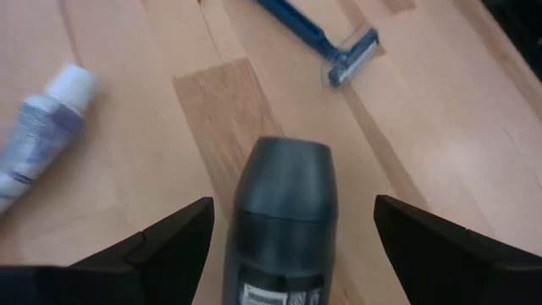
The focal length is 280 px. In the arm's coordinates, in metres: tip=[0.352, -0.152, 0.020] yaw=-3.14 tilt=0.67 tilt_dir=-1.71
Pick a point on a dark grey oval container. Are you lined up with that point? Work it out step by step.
Dark grey oval container: at (281, 215)
Where the gripper would land, going straight down: (298, 203)
Offset right in the image: about -0.008 m
Offset up in the image: about -0.006 m
Image right, in the arm's axes = (cos(yaw), sin(yaw)) = (cos(-3.14), sin(-3.14)) = (-1.000, -0.002)
Image up, in the arm's axes = (-sin(yaw), cos(yaw)) = (0.002, -1.000)
Move = offset right * image right + offset up * image up = -0.008 * (-1.000, -0.002) + (-0.006) * (0.002, -1.000) = (0.008, 0.006) m
Target = tip + move = (0.352, -0.152) + (0.008, 0.006) = (0.360, -0.146) m
Distance to move = sqrt(0.008^2 + 0.006^2) = 0.010 m
Lined up (within 0.02 m)? 0.010 < 0.02, so yes
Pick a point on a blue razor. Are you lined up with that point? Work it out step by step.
Blue razor: at (326, 42)
Where the gripper would land, going straight down: (298, 203)
Offset right in the image: about 0.027 m
Offset up in the image: about 0.106 m
Image right, in the arm's axes = (cos(yaw), sin(yaw)) = (cos(-3.14), sin(-3.14)) = (-1.000, -0.002)
Image up, in the arm's axes = (-sin(yaw), cos(yaw)) = (0.002, -1.000)
Move = offset right * image right + offset up * image up = 0.027 * (-1.000, -0.002) + 0.106 * (0.002, -1.000) = (-0.027, -0.106) m
Target = tip + move = (0.352, -0.152) + (-0.027, -0.106) = (0.325, -0.258) m
Distance to move = sqrt((-0.027)^2 + (-0.106)^2) = 0.109 m
Lined up (within 0.02 m)? 0.109 >= 0.02, so no
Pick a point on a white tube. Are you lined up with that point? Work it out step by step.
White tube: at (38, 127)
Where the gripper would land, going straight down: (298, 203)
Offset right in the image: about -0.111 m
Offset up in the image: about 0.032 m
Image right, in the arm's axes = (cos(yaw), sin(yaw)) = (cos(-3.14), sin(-3.14)) = (-1.000, -0.002)
Image up, in the arm's axes = (-sin(yaw), cos(yaw)) = (0.002, -1.000)
Move = offset right * image right + offset up * image up = -0.111 * (-1.000, -0.002) + 0.032 * (0.002, -1.000) = (0.111, -0.032) m
Target = tip + move = (0.352, -0.152) + (0.111, -0.032) = (0.463, -0.184) m
Distance to move = sqrt(0.111^2 + (-0.032)^2) = 0.116 m
Lined up (within 0.02 m)? 0.116 >= 0.02, so no
